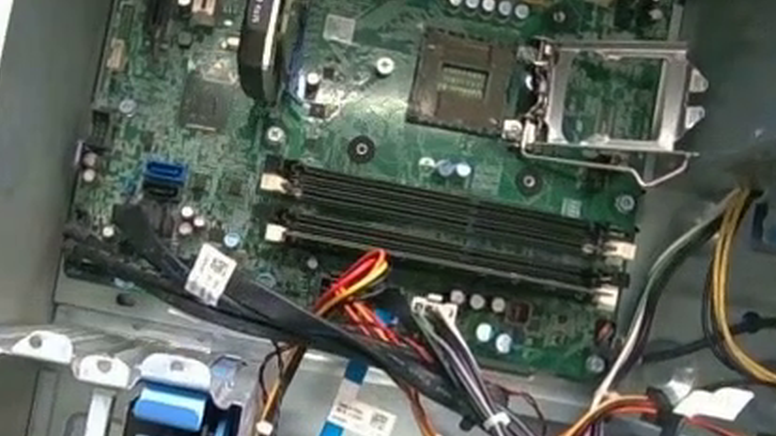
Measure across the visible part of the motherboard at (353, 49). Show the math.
Physical span: about 24.6 cm
Opposite edges: (115, 0), (682, 117)
Apparent span = sqrt((682 - 115)^2 + (117 - 0)^2) = 579 px
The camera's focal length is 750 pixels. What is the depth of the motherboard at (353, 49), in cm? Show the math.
Distance from the camera = focal length * physical span / apparent span = 750 * 24.6 / 579 = 31.9 cm
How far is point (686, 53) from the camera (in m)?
0.320
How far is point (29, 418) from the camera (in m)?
0.336
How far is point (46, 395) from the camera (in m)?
0.340
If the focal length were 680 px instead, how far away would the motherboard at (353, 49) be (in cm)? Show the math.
Distance from the camera = focal length * physical span / apparent span = 680 * 24.6 / 579 = 28.9 cm
